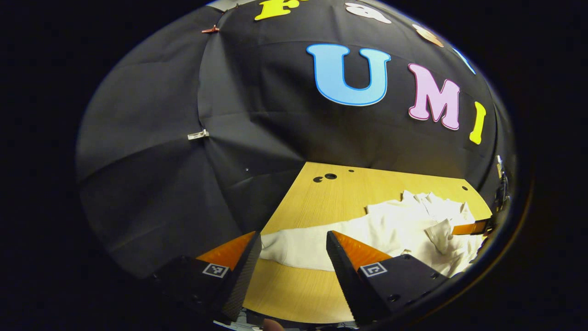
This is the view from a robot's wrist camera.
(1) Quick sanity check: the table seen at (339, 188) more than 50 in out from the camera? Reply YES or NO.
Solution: NO.
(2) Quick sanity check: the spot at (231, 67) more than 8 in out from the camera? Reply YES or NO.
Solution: YES.
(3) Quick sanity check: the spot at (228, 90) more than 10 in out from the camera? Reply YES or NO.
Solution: YES.
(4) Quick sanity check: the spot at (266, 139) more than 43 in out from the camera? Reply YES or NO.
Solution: NO.
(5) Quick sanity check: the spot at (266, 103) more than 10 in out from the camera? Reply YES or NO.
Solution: YES.
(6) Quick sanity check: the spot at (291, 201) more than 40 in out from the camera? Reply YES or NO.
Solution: NO.
